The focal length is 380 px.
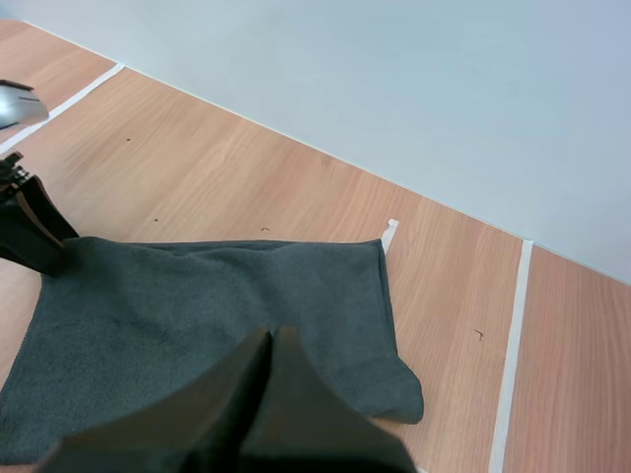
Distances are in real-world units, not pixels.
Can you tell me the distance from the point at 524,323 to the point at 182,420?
435mm

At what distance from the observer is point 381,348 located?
0.37 m

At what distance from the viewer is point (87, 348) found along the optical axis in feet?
1.09

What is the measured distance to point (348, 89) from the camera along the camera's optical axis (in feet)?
1.39

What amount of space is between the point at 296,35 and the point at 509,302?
0.37 meters

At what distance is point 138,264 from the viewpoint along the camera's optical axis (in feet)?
1.20

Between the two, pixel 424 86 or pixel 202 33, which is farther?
pixel 202 33

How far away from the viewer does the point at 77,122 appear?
0.48 meters

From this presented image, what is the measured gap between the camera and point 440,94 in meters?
0.38

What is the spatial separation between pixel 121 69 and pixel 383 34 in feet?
1.30

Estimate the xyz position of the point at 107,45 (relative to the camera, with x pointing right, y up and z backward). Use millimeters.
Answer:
(-300, 276, -536)

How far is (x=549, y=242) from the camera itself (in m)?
0.47

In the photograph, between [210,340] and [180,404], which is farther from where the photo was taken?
[210,340]

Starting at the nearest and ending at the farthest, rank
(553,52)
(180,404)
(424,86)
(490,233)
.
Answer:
(180,404) → (553,52) → (424,86) → (490,233)

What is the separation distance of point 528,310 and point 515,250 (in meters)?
0.08

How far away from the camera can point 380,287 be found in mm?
410

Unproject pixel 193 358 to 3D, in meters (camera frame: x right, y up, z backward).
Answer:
(-0.114, -0.107, -0.343)

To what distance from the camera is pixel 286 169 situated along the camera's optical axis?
48.6cm

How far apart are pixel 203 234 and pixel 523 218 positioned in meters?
0.38

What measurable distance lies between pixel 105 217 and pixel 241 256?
0.16 metres

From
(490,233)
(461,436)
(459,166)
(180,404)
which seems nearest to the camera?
(180,404)

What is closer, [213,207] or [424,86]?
[424,86]

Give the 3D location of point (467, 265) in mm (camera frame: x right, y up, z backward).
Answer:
(173, -30, -446)
